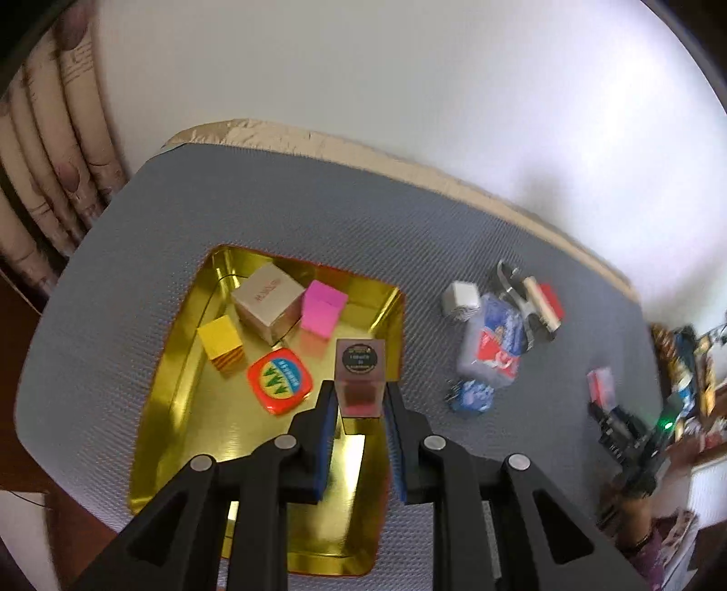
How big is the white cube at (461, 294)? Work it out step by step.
Physical size ≈ 4.4 cm
Edges: (461, 281), (461, 320)
Size in the image = 320 - 281 = 39 px
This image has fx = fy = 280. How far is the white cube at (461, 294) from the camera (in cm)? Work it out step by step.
Distance from the camera = focal length × physical size / size in the image = 280 × 4.4 / 39 = 31.6 cm
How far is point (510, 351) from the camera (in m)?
0.27
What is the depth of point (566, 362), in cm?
32.7
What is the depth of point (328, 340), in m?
0.26
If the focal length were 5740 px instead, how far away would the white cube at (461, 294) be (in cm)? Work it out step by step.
Distance from the camera = focal length × physical size / size in the image = 5740 × 4.4 / 39 = 647.6 cm
